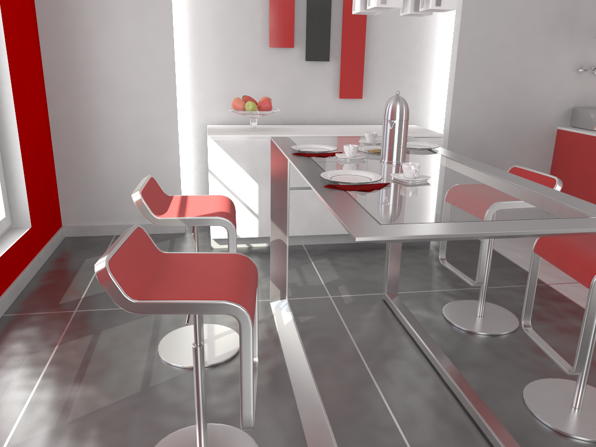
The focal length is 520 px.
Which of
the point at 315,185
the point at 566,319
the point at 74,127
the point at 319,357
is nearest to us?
the point at 315,185

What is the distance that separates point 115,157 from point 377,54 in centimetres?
233

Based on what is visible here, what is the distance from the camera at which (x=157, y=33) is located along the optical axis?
387 cm

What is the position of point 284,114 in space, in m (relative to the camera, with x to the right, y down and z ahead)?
(-0.11, -0.93, 4.41)

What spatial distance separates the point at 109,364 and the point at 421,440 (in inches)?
57.3

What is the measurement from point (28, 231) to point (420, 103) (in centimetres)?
330

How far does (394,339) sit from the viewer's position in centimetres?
273

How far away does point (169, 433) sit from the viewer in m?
2.01

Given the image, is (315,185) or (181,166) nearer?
(315,185)

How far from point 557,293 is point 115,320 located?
2.73 metres

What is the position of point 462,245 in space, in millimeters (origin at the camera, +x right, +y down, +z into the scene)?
(1327, 181, 4165)

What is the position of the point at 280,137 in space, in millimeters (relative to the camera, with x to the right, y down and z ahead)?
(-95, -461, 2772)

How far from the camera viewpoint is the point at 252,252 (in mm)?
3934

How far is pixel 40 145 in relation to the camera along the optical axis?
370 cm

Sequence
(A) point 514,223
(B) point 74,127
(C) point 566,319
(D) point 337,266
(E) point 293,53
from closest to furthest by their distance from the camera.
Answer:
(A) point 514,223
(C) point 566,319
(D) point 337,266
(B) point 74,127
(E) point 293,53

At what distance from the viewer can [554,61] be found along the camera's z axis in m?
4.46

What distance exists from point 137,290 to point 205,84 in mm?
3057

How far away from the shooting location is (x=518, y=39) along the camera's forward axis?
4.35 m

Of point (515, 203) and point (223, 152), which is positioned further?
point (223, 152)

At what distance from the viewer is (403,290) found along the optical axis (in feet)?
10.9

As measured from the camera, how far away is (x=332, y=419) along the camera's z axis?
210 cm

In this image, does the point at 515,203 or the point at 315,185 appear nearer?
the point at 515,203

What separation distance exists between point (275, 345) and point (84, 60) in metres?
2.64
